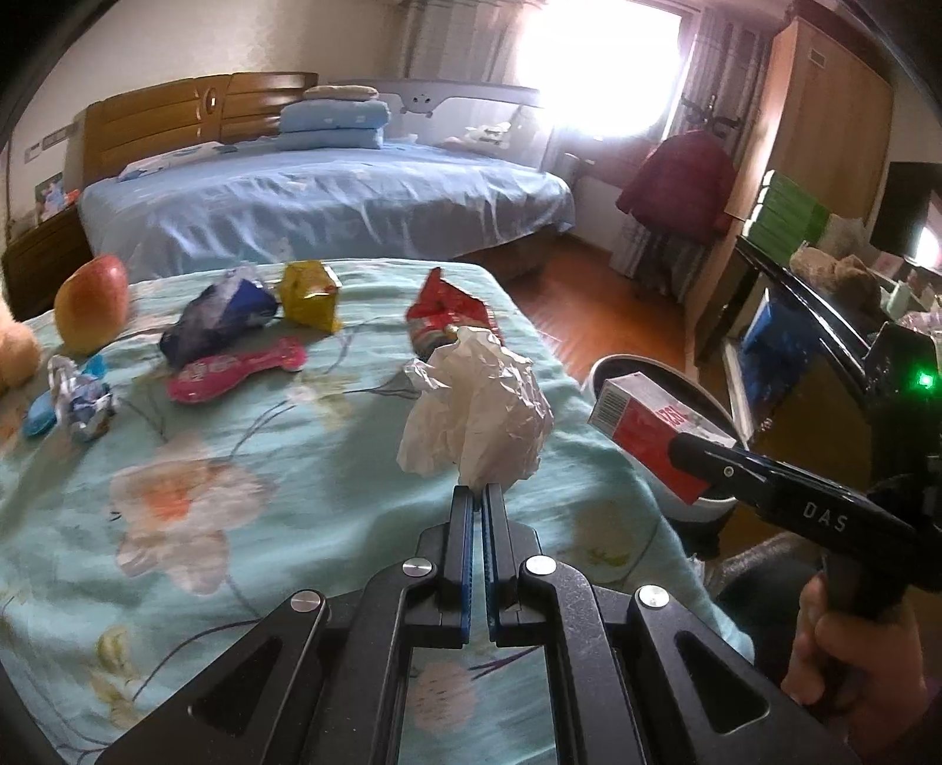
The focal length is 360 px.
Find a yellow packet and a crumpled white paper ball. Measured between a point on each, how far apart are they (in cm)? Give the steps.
Yellow packet: at (309, 294), depth ≈ 23.7 cm
Crumpled white paper ball: at (480, 408), depth ≈ 12.9 cm
Offset across the image ≈ 14.7 cm
Depth offset = 23.7 − 12.9 = 10.8 cm
Total distance = √(offset across the image² + depth offset²) = √(14.7² + 10.8²) = 18.2 cm
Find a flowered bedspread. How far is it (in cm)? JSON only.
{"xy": [194, 488], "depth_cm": 14.8}
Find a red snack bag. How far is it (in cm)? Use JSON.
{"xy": [444, 311], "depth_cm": 24.1}
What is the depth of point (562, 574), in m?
0.074
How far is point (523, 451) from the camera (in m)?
0.133
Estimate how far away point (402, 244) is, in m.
0.686
